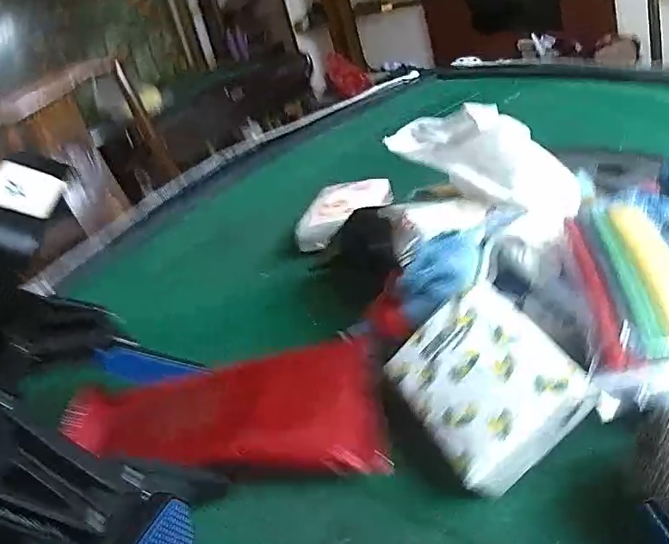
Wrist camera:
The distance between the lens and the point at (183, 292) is 39.9 cm.
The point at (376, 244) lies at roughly 30.0 cm from the camera.
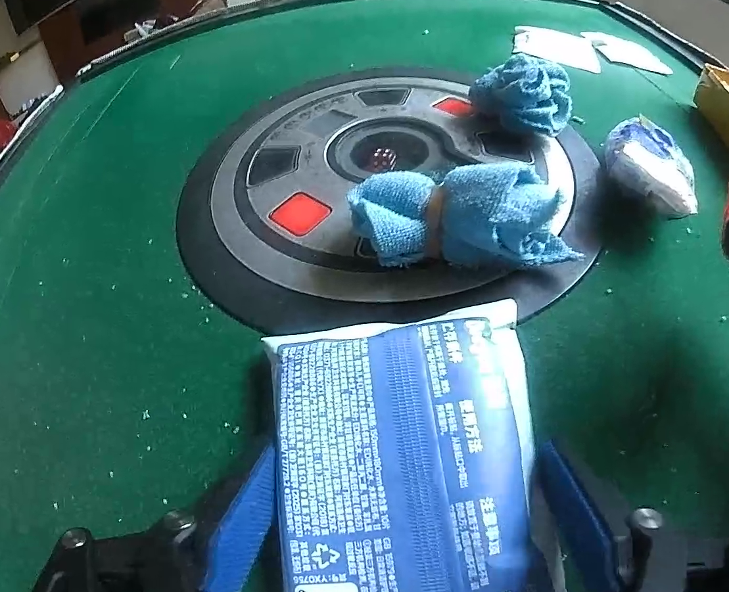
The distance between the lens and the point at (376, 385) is 10.8 cm.
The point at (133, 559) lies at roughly 6.2 cm from the camera.
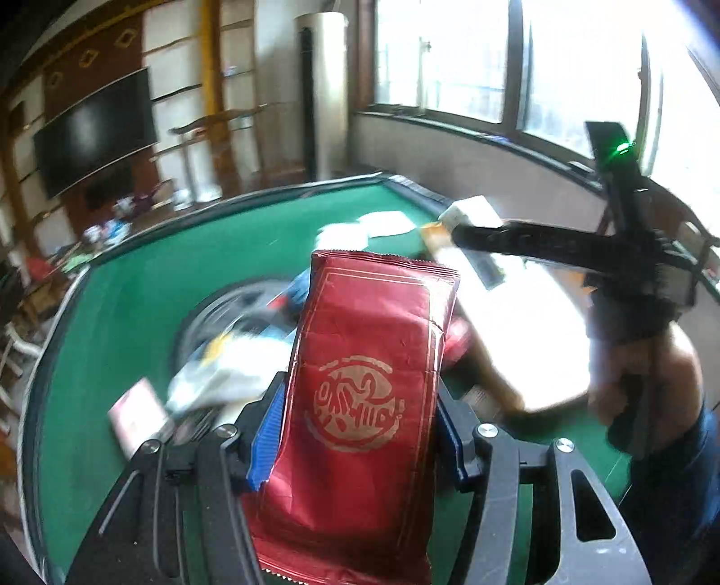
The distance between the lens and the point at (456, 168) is 124.7 cm.
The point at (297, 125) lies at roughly 191.2 cm from the camera.
